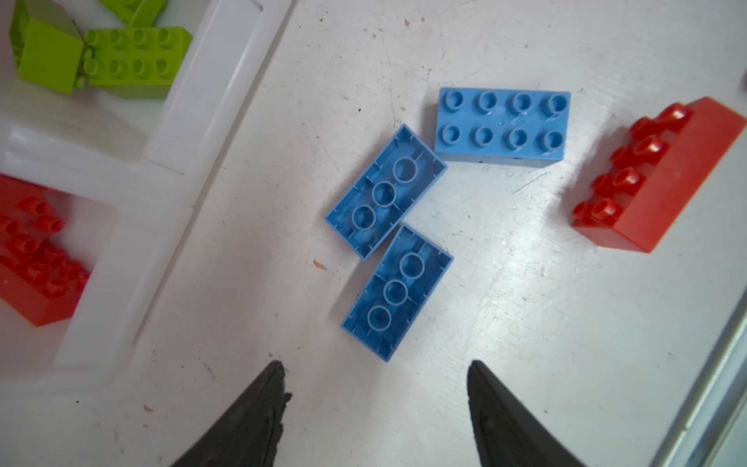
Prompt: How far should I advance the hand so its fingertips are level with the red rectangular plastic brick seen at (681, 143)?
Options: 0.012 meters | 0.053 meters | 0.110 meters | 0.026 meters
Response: 0.053 meters

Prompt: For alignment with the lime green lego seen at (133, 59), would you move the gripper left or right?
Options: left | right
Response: left

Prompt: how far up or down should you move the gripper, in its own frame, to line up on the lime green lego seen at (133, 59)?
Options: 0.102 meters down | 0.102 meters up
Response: 0.102 meters up

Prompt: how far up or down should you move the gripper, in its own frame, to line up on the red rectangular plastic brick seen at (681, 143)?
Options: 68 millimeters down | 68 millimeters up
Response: 68 millimeters up

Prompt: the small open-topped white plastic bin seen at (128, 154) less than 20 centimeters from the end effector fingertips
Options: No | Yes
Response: Yes

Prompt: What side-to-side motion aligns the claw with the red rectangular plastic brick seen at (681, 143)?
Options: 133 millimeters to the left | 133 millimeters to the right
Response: 133 millimeters to the right

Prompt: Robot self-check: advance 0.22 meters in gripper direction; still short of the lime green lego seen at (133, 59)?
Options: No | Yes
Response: No

